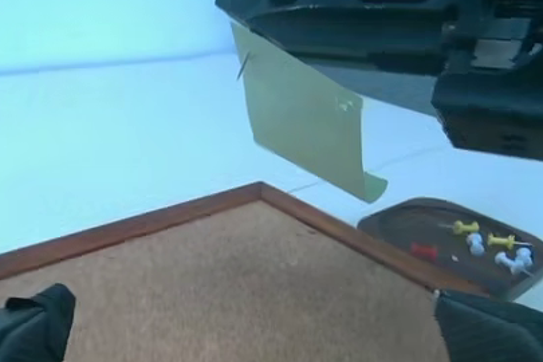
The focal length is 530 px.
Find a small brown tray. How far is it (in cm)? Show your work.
Position in the image: (398, 223)
Opposite edges: (393, 206), (539, 279)
Size in pixels = √((539 − 393)² + (279 − 206)²) = 163 px
True size ≈ 9.1 cm
Depth = focal length × true size ÷ size in pixels = 530 × 9.1 ÷ 163 = 29.6 cm
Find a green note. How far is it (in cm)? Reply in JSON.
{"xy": [305, 111], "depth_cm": 16.2}
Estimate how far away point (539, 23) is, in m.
0.10
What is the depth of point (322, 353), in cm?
20.5
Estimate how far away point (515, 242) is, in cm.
29.4
